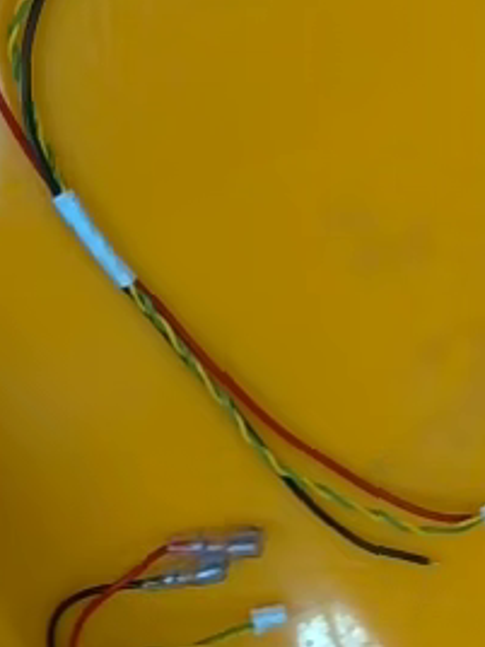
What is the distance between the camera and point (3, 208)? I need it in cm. Approx. 21cm.
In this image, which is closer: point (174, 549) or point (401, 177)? Point (401, 177).
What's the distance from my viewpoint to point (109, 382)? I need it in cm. Approx. 22cm.
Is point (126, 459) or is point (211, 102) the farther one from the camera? Point (126, 459).
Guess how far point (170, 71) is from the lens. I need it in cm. Approx. 19cm.
